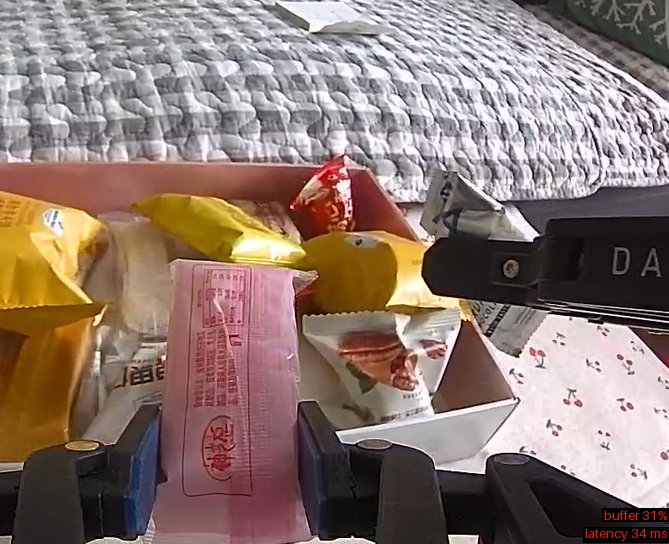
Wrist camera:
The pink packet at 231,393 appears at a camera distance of 13.4 cm.
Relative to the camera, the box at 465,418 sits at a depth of 27.9 cm.
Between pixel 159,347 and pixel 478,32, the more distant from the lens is pixel 478,32.
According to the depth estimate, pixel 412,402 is 27.2 cm from the camera.
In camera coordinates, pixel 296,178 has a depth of 39.8 cm.
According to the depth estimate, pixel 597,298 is 12.2 cm from the camera.
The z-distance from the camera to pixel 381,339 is 27.6 cm.
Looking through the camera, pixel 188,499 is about 11.7 cm away.
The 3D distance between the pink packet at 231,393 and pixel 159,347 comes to 12.2 cm.
